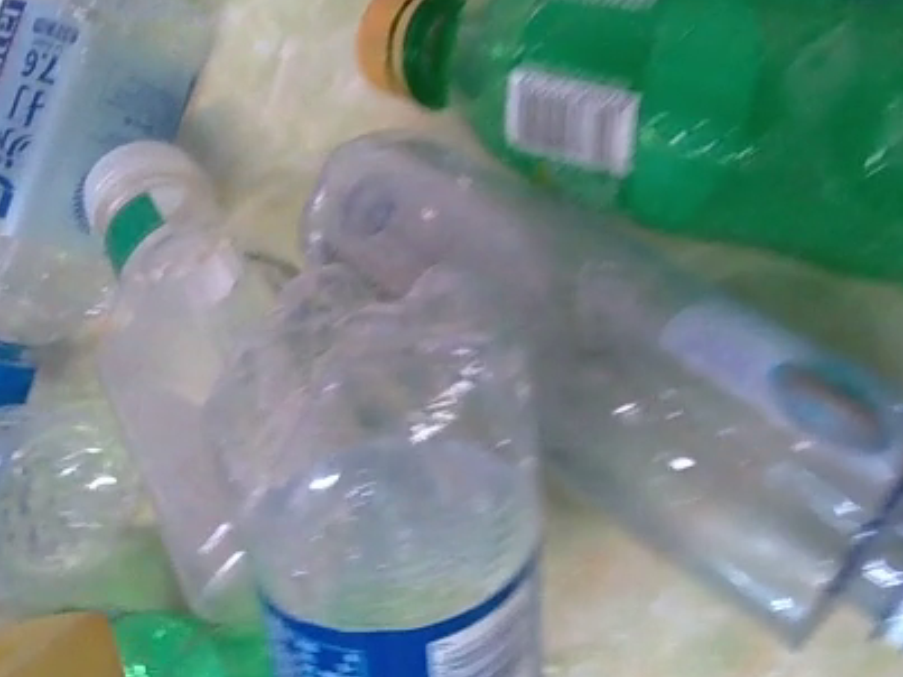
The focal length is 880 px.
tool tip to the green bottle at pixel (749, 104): 0.114 m
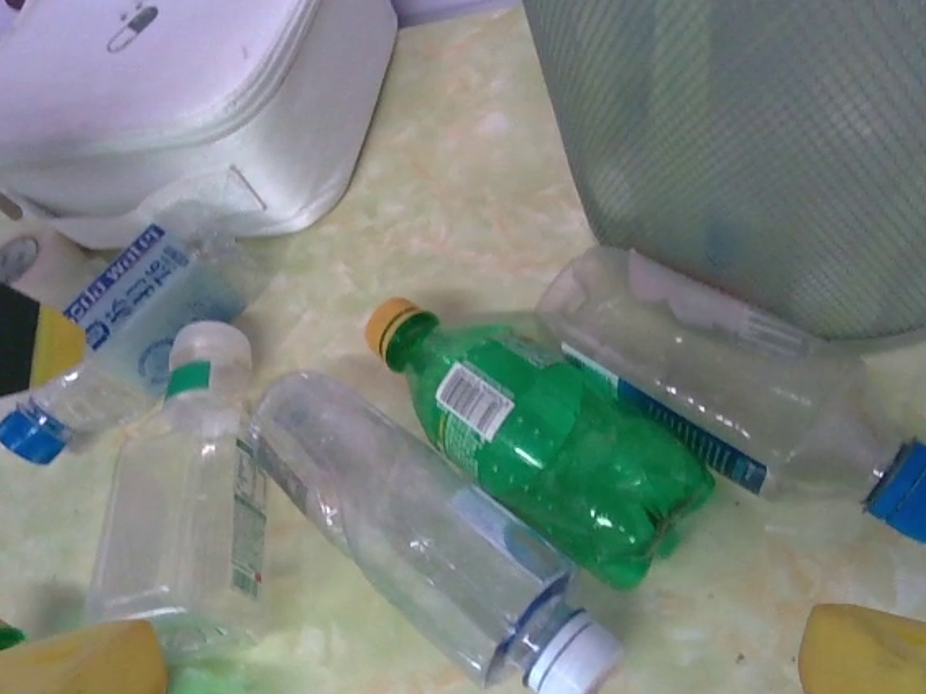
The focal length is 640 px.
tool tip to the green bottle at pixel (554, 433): 0.140 m
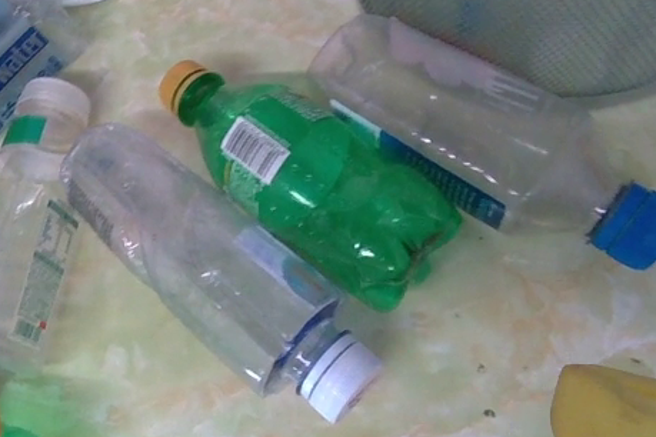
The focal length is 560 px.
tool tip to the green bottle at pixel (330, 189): 0.141 m
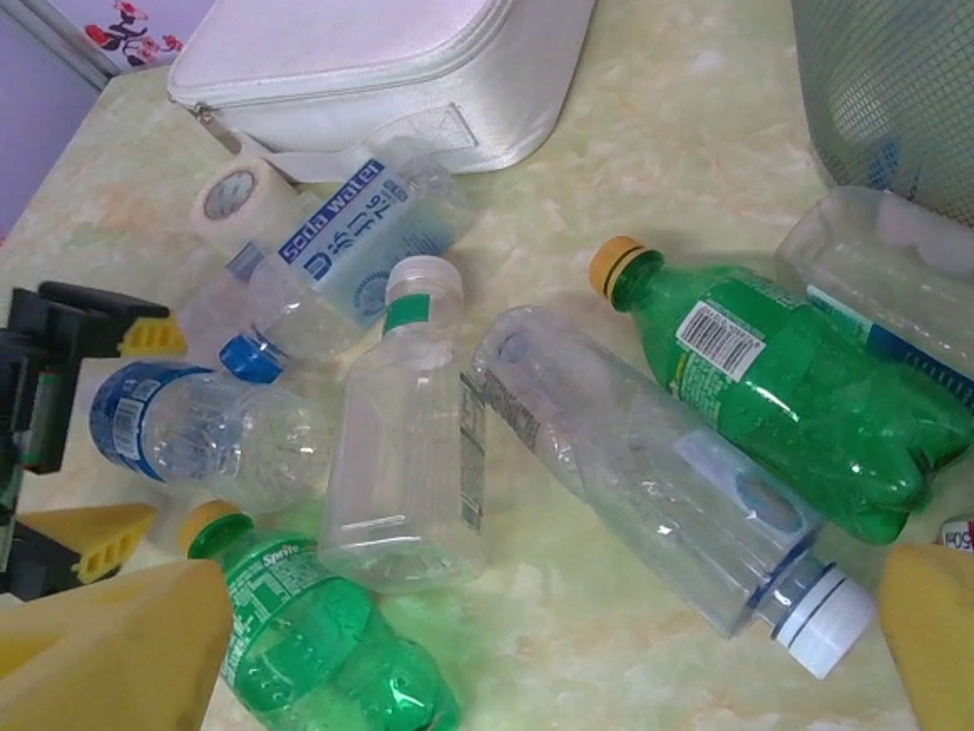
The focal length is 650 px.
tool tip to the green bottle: 0.157 m
